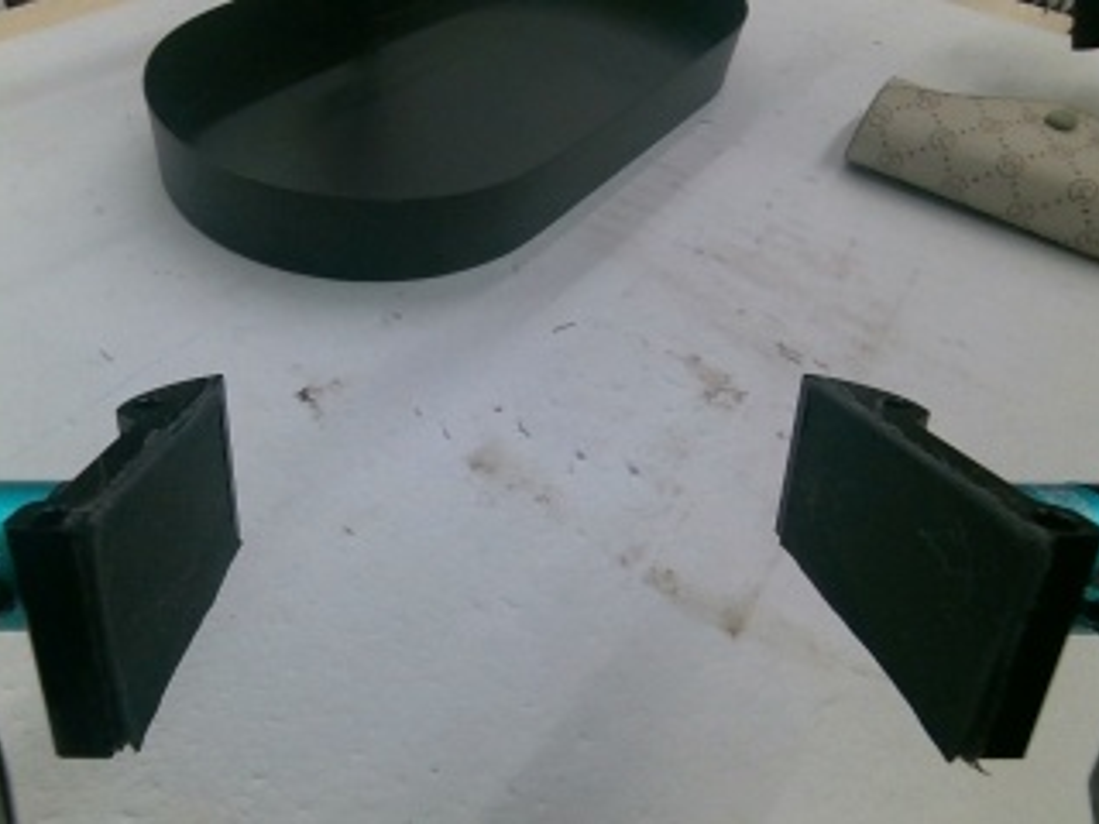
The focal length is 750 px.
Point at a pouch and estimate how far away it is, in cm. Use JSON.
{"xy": [1021, 163], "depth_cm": 27.2}
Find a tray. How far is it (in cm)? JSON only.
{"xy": [437, 132], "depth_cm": 29.8}
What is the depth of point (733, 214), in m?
0.278
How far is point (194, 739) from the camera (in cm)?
14.4
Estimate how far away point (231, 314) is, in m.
0.221
